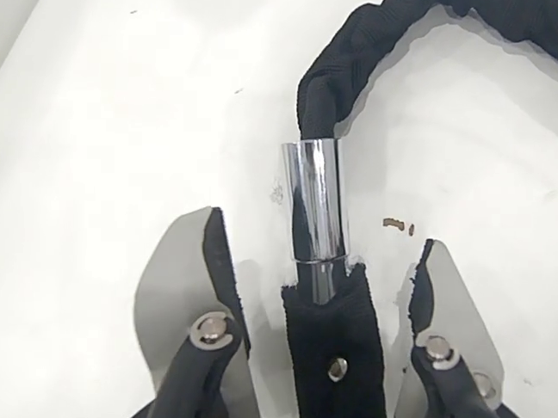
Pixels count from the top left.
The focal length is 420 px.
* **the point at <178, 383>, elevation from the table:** 6.7 cm
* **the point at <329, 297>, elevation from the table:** 2.4 cm
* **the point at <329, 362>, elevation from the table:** 1.9 cm
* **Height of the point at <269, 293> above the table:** 0.0 cm
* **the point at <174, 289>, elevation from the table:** 6.4 cm
